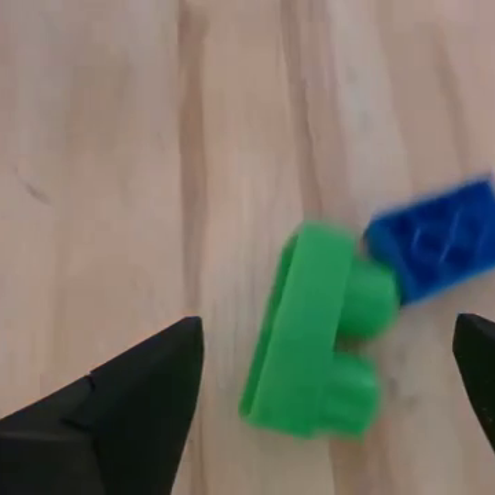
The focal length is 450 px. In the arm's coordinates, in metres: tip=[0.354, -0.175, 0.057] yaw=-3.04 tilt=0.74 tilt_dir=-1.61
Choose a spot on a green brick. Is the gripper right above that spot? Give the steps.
Green brick: pixel (321, 334)
Going straight down, the gripper lands at: (303, 352)
Gap right in the image ≈ 0.006 m
Gap up in the image ≈ 0.006 m
Image right, in the arm's axes = (cos(yaw), sin(yaw)) = (cos(-3.04), sin(-3.04)) = (-0.995, -0.101)
Image up, in the arm's axes = (-sin(yaw), cos(yaw)) = (0.101, -0.995)
Move = gap right * image right + gap up * image up = 0.006 * (-0.995, -0.101) + 0.006 * (0.101, -0.995) = (-0.005, -0.007) m
Goal = tip + move = (0.354, -0.175) + (-0.005, -0.007) = (0.349, -0.182) m
Length of the move = sqrt((-0.005)^2 + (-0.007)^2) = 0.009 m
Lined up (within 0.02 m)? 0.009 < 0.02, so yes
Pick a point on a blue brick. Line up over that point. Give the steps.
Blue brick: pixel (446, 237)
Going straight down, the gripper lands at: (303, 352)
Gap right in the image ≈ 0.055 m
Gap up in the image ≈ 0.045 m
Image right, in the arm's axes = (cos(yaw), sin(yaw)) = (cos(-3.04), sin(-3.04)) = (-0.995, -0.101)
Image up, in the arm's axes = (-sin(yaw), cos(yaw)) = (0.101, -0.995)
Move = gap right * image right + gap up * image up = 0.055 * (-0.995, -0.101) + 0.045 * (0.101, -0.995) = (-0.050, -0.050) m
Goal = tip + move = (0.354, -0.175) + (-0.050, -0.050) = (0.304, -0.225) m
Length of the move = sqrt((-0.050)^2 + (-0.050)^2) = 0.071 m
Lined up already (within 0.02 m)? 0.071 >= 0.02, so no
